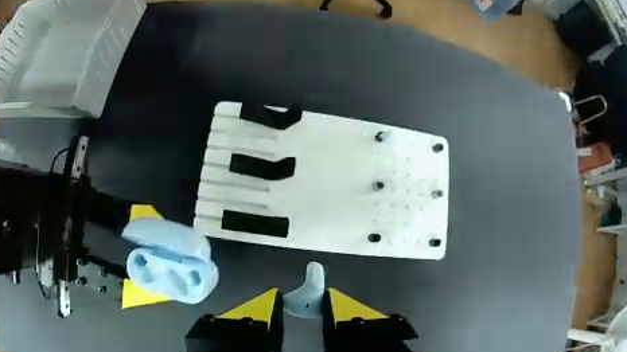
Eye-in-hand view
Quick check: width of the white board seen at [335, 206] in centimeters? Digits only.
15.6
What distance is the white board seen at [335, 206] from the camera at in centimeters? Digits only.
31.4
